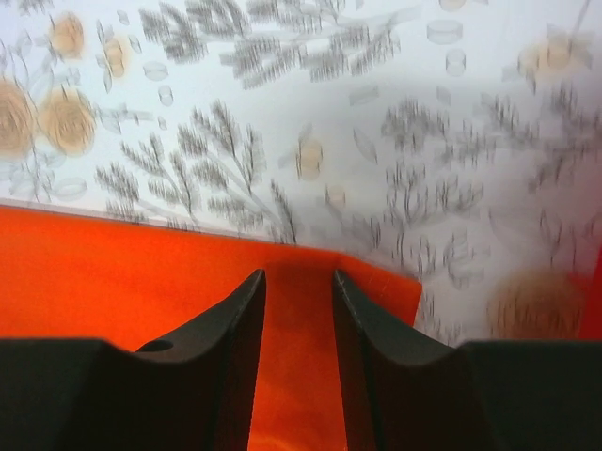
**What's the camera's distance to the spot at pixel (450, 124)? Roughly is fine. Tell me briefly.**
Its depth is about 133 millimetres.

**camera to the spot at pixel (284, 45) distance pls
Roughly is fine. Tell me briefly.**
Maybe 143 millimetres.

**How far away from the viewer does the spot at pixel (88, 76) sit? Roughly is fine. Tell me briefly.**
Depth: 168 millimetres.

**Based on this photo, what's the distance between the spot at pixel (284, 45) and the spot at pixel (504, 284)? Roughly is fine. Tell me briefly.**
124 millimetres

